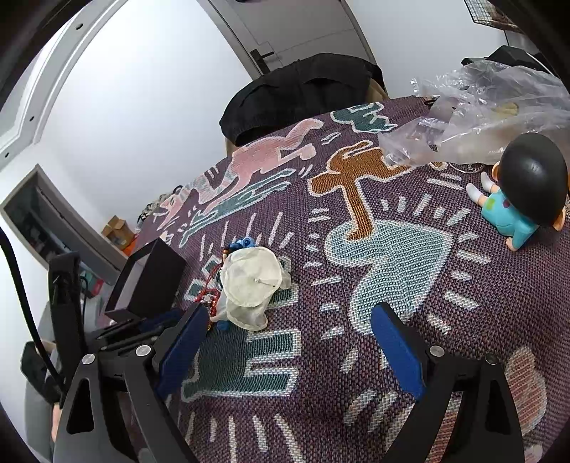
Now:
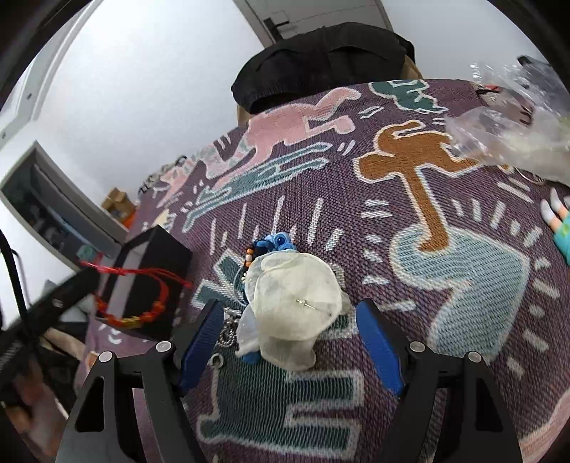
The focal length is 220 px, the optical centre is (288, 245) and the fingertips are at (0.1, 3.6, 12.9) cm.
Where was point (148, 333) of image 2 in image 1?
[150, 318]
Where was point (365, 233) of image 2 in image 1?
[309, 233]
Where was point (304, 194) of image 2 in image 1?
[270, 210]
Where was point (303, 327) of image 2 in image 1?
[257, 297]
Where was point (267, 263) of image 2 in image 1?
[235, 256]
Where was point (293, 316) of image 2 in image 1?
[250, 290]
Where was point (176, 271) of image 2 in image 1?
[172, 275]
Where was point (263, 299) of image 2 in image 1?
[231, 281]
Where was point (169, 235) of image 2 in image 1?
[168, 247]
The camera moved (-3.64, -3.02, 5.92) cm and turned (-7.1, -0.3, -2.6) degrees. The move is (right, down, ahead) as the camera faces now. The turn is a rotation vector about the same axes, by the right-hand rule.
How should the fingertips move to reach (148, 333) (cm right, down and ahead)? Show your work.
Same point in image 1: (150, 318)
Lens distortion: too large to triangulate
Depth by eye ~ 16.9 cm
Right of the camera ~ -13.6 cm
Down from the camera ~ 8.6 cm
From the fingertips = (right, down, depth) - fingertips = (-13.6, 8.6, 16.9) - (0.1, 3.6, 12.9) = (-13.7, 5.0, 4.0) cm
Between the fingers? no
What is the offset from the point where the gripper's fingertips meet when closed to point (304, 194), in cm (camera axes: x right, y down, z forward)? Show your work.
Same point in image 1: (270, 210)
Lens distortion: small
With the camera's turn undone = (270, 210) rotated by (7.1, 0.3, 2.6) degrees = (273, 181)
Parallax in x = 273 - 304 = -31 px
Pixels from centre = 273 - 288 = -15 px
Depth = (focal length * move right - pixels from centre * move ahead) / parallax = (220 * (-3.64) - (-15) * 5.92) / (-31) = (-800.8 - (-88.8)) / (-31) = -712 / (-31) = 23.0 cm
Right of the camera = (x - centre x) * depth / focal length = (304 - 288) * 23.0 / 220 = 1.7 cm
Down from the camera = (y - centre y) * depth / focal length = (194 - 245) * 23.0 / 220 = -5.3 cm
From the fingertips = (right, down, depth) - fingertips = (1.7, -5.3, 23.0) - (0.1, 3.6, 12.9) = (1.6, -8.9, 10.1) cm
Between the fingers? no
